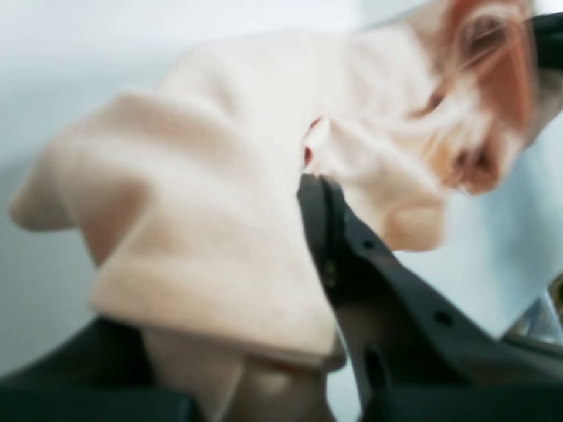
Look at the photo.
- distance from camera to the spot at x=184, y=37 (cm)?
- Roughly 18.9 centimeters.
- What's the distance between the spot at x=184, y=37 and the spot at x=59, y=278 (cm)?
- roughly 15.0 centimeters
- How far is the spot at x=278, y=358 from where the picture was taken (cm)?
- Approximately 6.5 centimeters.
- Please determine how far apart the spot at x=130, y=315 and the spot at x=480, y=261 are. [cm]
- Straight line: 30.4 centimeters.
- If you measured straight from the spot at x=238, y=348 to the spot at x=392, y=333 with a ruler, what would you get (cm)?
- roughly 3.4 centimeters
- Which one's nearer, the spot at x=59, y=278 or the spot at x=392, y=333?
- Should be the spot at x=392, y=333.
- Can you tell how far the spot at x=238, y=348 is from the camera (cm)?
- The depth is 6.3 centimeters.
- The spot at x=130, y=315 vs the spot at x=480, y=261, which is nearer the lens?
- Looks like the spot at x=130, y=315.
